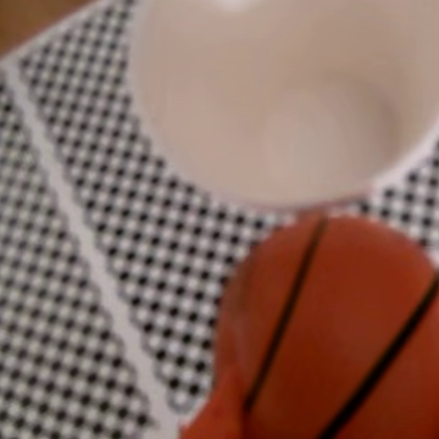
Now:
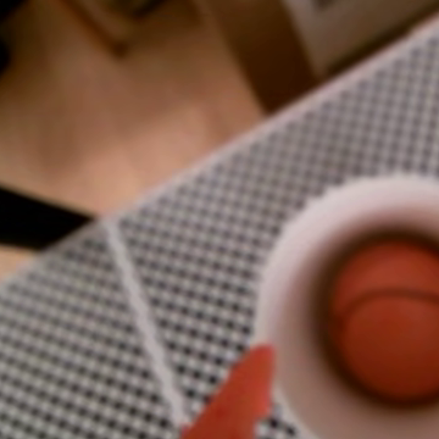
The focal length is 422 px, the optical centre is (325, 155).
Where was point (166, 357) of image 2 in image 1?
[74, 194]
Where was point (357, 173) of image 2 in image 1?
out of view
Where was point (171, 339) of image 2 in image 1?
[79, 176]
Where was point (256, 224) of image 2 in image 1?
hidden
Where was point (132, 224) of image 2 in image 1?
[33, 63]
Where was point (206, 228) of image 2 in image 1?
[115, 62]
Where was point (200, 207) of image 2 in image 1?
[108, 41]
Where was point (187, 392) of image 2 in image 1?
[97, 225]
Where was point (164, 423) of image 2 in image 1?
[73, 258]
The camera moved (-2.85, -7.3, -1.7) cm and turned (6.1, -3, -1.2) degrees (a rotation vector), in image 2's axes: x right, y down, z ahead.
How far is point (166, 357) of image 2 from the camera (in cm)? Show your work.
Same point in image 1: (74, 194)
Lens distortion: small
Corrected for the turn = (74, 194) rotated by (-6.1, 3, 1.2) degrees = (98, 233)
Shift in y = 233 - 357 = -124 px
Pixels from centre = 233 - 155 = 78 px
Depth = (focal length * move down - pixels from centre * move ahead) / shift = (422 * (-7.3) - 78 * (-1.7)) / (-124) = (-3080.6 - (-132.6)) / (-124) = -2948 / (-124) = 23.8 cm
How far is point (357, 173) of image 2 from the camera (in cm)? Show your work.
Same point in image 1: out of view, so can't triangulate
Depth: about 25.9 cm
